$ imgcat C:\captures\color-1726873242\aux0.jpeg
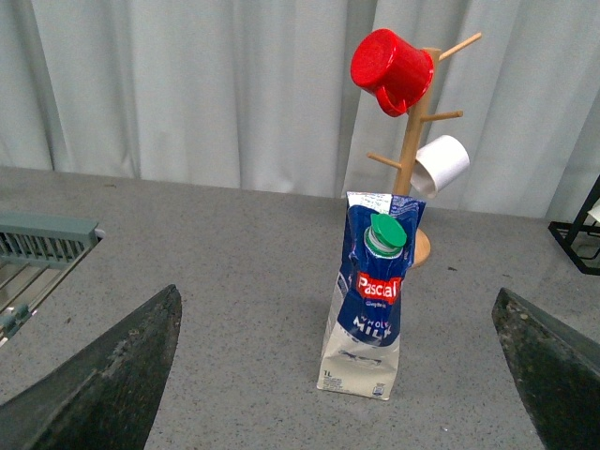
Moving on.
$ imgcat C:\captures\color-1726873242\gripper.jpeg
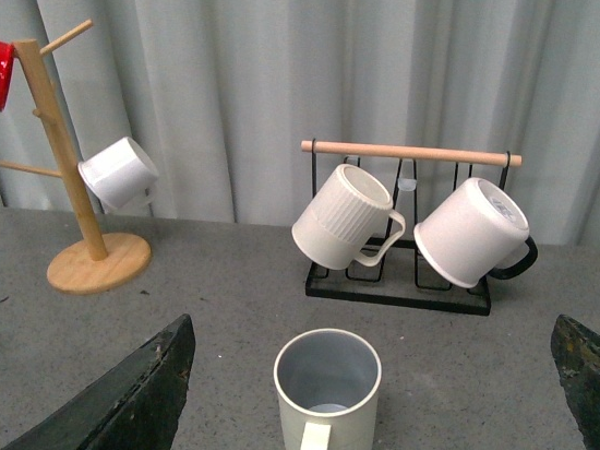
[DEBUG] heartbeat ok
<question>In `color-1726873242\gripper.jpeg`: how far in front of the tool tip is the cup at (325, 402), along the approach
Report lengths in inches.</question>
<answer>7.7 inches</answer>
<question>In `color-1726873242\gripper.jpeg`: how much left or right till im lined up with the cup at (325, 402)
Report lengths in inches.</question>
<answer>left by 0.5 inches</answer>
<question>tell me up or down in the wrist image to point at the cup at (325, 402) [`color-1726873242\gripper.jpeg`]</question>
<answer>down</answer>
